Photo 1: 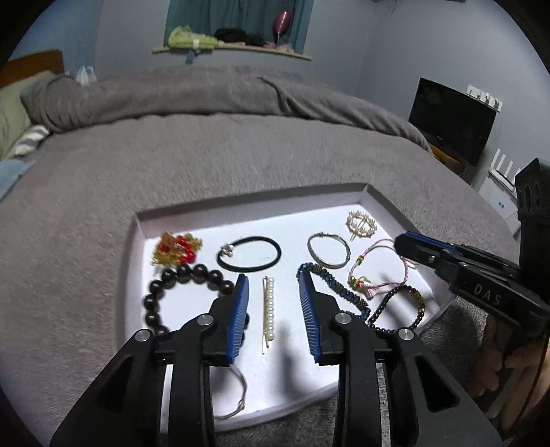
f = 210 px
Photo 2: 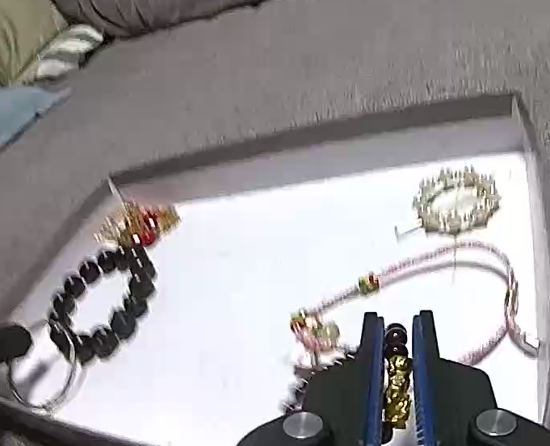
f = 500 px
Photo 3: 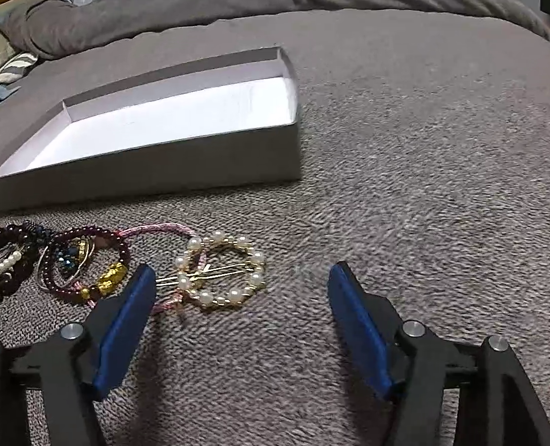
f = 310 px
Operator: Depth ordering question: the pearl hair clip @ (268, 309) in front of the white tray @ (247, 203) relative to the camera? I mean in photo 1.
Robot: yes
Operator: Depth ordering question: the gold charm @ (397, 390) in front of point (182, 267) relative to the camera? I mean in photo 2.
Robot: yes
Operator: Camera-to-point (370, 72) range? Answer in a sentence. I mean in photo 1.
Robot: The distance between the camera and point (370, 72) comes out to 175.5 cm.
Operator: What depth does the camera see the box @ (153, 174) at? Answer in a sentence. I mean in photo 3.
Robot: The picture puts the box @ (153, 174) at a depth of 17.5 cm.
